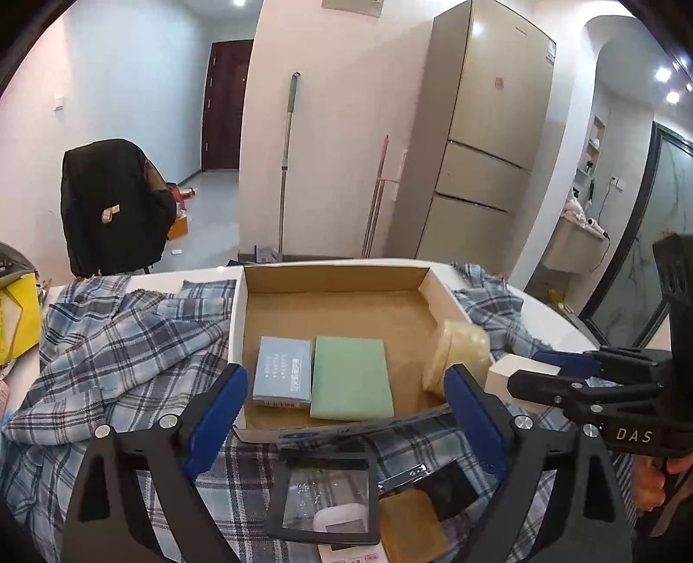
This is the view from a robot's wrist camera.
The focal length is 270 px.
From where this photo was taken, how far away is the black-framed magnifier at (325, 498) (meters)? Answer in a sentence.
The black-framed magnifier at (325, 498) sits 0.148 meters from the camera.
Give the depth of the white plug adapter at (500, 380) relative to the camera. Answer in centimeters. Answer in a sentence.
The estimated depth of the white plug adapter at (500, 380) from the camera is 15.0 centimeters.
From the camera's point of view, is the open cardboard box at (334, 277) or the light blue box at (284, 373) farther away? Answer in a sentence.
In terms of distance to the camera, between the light blue box at (284, 373) and the open cardboard box at (334, 277) the larger belongs to the open cardboard box.
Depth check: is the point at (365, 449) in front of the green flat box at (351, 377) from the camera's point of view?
Yep
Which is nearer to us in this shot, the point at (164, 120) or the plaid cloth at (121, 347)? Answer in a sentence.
Of the point at (164, 120) and the plaid cloth at (121, 347), the lower depth value goes to the plaid cloth at (121, 347).
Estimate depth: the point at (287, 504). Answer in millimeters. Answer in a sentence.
The point at (287, 504) is at a depth of 141 millimeters.
